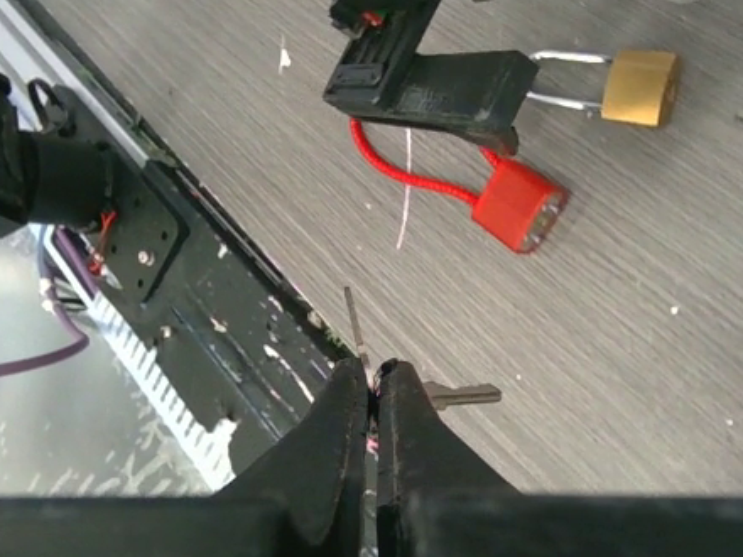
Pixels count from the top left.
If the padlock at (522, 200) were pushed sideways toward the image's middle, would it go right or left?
left
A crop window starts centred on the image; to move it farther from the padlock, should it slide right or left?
left
